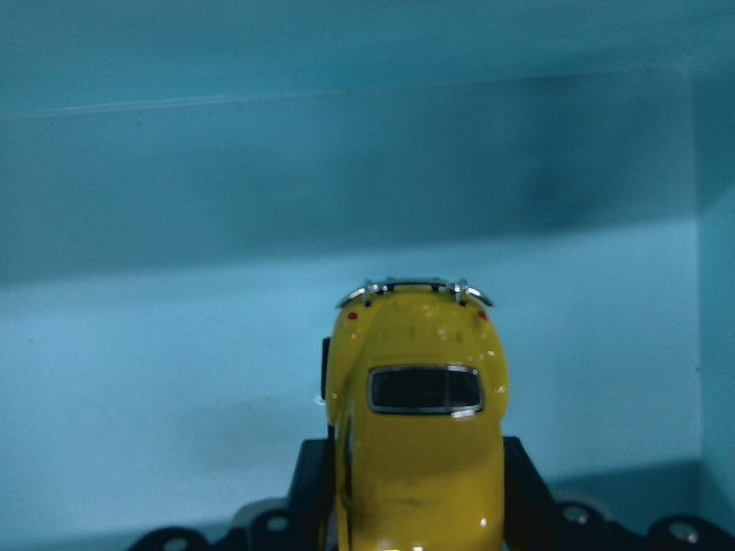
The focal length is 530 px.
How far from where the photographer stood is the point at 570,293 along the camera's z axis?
0.648ft

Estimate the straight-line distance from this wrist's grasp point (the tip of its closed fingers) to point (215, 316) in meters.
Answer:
0.088

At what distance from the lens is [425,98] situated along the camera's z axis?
0.189 metres

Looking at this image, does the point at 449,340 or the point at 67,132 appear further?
the point at 67,132

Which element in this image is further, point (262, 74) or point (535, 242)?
point (535, 242)

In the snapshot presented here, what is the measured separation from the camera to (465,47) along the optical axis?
16.5cm

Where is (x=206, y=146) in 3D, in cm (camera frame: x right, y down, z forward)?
(-5.8, -4.6, 18.8)

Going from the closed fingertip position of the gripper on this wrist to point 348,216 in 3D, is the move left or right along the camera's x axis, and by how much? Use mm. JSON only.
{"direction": "left", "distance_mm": 19}

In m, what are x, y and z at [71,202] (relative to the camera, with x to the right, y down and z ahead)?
(-0.104, -0.026, 0.187)

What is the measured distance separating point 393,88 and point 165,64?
75 millimetres

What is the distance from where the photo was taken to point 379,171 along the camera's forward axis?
0.190m

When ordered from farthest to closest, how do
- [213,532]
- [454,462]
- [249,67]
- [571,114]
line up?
[213,532]
[571,114]
[249,67]
[454,462]

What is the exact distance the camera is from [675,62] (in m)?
0.190

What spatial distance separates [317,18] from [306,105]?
0.055 metres

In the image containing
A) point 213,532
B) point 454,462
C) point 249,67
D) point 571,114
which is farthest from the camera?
point 213,532

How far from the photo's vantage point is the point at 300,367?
0.205 meters

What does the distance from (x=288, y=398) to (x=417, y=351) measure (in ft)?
0.296

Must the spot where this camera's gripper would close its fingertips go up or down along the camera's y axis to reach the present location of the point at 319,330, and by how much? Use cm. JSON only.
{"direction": "up", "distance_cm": 3.7}

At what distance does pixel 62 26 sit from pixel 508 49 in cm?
12.5

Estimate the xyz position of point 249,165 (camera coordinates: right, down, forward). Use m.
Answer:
(-0.042, -0.039, 0.189)

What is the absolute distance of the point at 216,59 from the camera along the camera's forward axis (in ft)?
0.518

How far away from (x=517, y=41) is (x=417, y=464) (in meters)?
0.128

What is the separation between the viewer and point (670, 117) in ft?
0.630

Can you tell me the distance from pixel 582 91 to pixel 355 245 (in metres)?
0.098

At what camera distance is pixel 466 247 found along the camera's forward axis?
194 mm

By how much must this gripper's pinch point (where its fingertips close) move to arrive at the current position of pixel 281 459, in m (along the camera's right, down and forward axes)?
(-0.047, 0.016, 0.052)

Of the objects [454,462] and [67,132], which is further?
[67,132]
